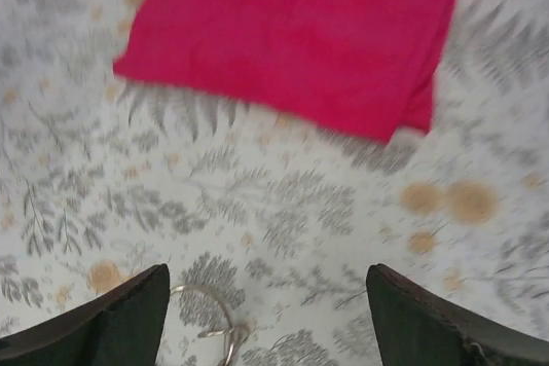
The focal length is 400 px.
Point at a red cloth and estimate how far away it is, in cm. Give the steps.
Position in the image: (336, 49)
Opposite edges: (121, 57), (439, 57)
Span in the image = 439 − 121 = 318 px
Actual span ≈ 30.7 cm
Depth = focal length × actual span / span in the image = 400 × 30.7 / 318 = 38.6 cm
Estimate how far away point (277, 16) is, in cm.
39.1
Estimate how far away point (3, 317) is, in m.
0.36
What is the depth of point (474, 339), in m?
0.08
